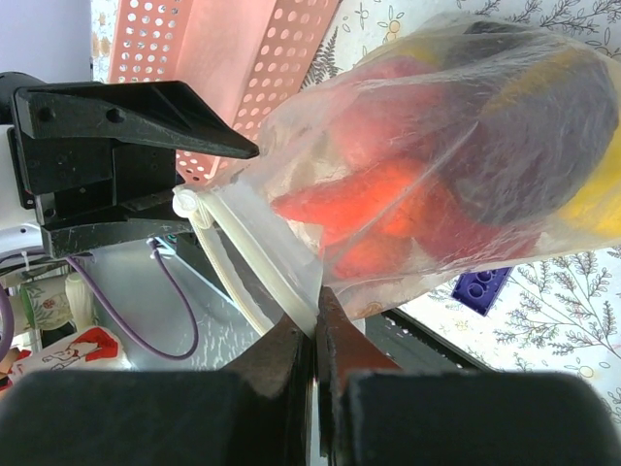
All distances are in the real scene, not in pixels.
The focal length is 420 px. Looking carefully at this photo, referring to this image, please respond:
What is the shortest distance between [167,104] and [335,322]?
206 mm

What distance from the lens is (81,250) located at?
262 mm

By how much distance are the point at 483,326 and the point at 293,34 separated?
29.1cm

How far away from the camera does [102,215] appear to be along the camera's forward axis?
0.266 meters

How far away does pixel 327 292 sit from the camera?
0.435 feet

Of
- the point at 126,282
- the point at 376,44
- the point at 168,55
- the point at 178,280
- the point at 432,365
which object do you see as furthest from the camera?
the point at 126,282

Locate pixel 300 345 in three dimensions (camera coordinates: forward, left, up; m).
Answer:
(0.093, 0.002, -0.025)

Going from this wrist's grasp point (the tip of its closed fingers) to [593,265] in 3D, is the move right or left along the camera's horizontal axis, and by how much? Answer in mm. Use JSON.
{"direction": "right", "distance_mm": 194}

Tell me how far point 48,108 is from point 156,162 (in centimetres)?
8.2

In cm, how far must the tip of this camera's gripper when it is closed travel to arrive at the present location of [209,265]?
45.9

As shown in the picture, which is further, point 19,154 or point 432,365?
point 432,365

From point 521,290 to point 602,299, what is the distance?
5.3 cm

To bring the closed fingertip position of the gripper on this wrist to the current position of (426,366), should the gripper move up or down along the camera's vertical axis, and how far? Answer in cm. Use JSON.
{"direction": "down", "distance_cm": 10.6}

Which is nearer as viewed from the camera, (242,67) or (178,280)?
(242,67)

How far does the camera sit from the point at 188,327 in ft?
2.224

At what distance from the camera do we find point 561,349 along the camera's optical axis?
12.24 inches

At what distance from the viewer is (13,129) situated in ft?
0.769

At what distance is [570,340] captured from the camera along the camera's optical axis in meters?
0.305

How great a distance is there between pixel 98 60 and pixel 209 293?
1.377 feet

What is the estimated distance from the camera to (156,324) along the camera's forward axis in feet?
2.483

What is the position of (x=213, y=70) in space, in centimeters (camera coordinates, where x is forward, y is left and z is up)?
(49.4, 11.3, 19.0)

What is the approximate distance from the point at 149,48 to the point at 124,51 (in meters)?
0.030

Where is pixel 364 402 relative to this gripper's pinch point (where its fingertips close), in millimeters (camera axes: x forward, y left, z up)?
(-116, -2, 7)

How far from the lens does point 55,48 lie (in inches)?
28.14

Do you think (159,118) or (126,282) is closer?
(159,118)

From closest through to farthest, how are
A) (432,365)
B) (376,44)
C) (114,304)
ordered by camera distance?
1. (376,44)
2. (432,365)
3. (114,304)

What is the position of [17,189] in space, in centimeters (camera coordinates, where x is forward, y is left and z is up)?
(24.4, 17.0, 2.5)
